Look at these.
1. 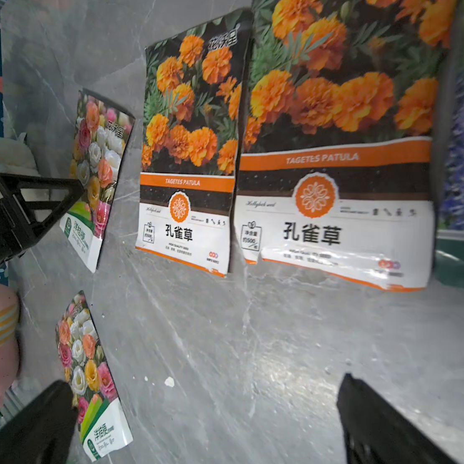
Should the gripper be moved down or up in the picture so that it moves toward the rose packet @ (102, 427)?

down

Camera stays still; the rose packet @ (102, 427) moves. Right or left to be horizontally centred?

right

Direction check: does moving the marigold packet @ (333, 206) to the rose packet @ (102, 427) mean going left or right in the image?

left

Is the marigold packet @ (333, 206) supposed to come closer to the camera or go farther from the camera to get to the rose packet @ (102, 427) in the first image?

farther

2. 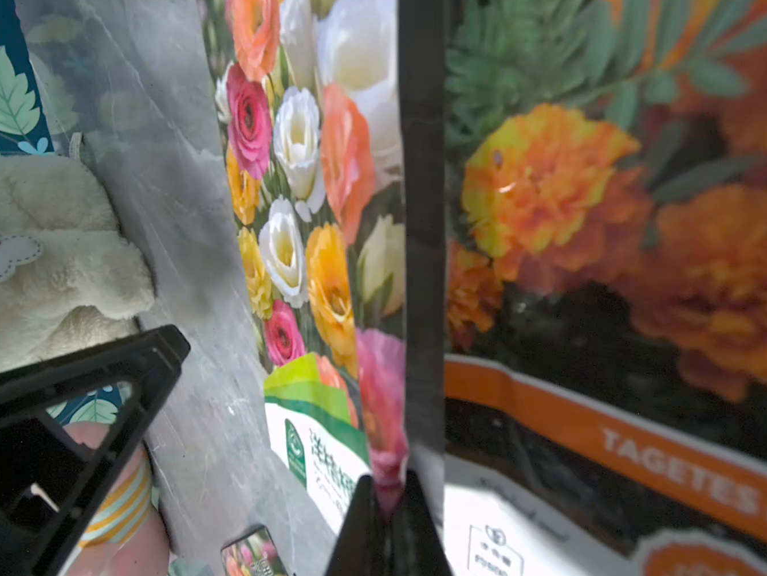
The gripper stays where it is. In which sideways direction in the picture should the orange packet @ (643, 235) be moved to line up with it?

left

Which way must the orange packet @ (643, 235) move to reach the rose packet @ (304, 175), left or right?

left

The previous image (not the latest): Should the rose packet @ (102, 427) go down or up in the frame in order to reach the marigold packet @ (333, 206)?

up

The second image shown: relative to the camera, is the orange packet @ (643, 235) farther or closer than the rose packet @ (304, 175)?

closer

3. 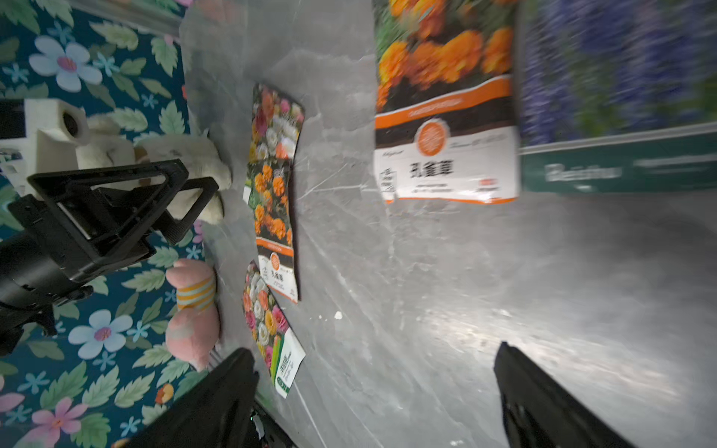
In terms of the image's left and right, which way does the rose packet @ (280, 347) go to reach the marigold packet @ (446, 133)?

right

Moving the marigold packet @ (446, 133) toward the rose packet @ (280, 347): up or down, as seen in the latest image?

down

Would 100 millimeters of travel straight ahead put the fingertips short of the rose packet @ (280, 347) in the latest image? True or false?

true

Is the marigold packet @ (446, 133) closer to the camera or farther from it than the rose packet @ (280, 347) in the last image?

closer

